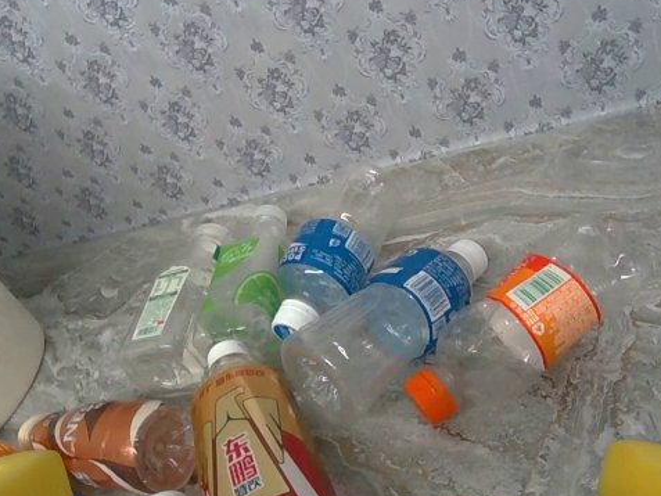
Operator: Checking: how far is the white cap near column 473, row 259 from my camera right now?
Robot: It's roughly 37.5 cm from the lens.
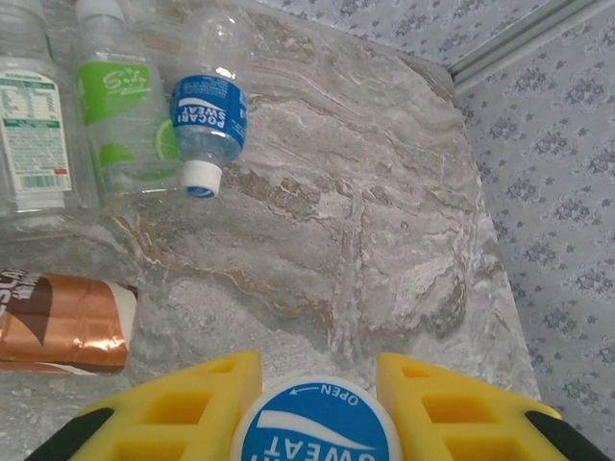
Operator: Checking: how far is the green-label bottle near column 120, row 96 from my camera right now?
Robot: It's roughly 25.3 cm from the lens.
